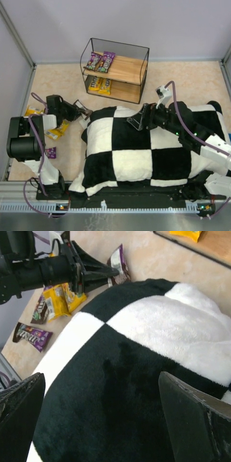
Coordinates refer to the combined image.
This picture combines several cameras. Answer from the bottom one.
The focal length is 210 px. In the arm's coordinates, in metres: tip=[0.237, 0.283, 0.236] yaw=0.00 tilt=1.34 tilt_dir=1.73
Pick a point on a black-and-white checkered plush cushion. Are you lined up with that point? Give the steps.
Black-and-white checkered plush cushion: at (172, 341)
Spot straight below the gripper: (130, 388)
Offset right in the image ~ 0.037 m
Offset up in the image ~ 0.044 m
Image right, in the arm's axes = (cos(yaw), sin(yaw)) = (cos(0.00), sin(0.00)) = (1.000, 0.000)
Image up, in the arm's axes = (-sin(yaw), cos(yaw)) = (0.000, 1.000)
Move = offset right * image right + offset up * image up = 0.037 * (1.000, 0.000) + 0.044 * (0.000, 1.000) = (0.037, 0.044) m
Target = tip + move = (0.237, 0.283) + (0.037, 0.044) = (0.274, 0.327) m
Length of the move = sqrt(0.037**2 + 0.044**2) = 0.057 m
Lined up (within 0.02 m)? 0.057 >= 0.02, so no
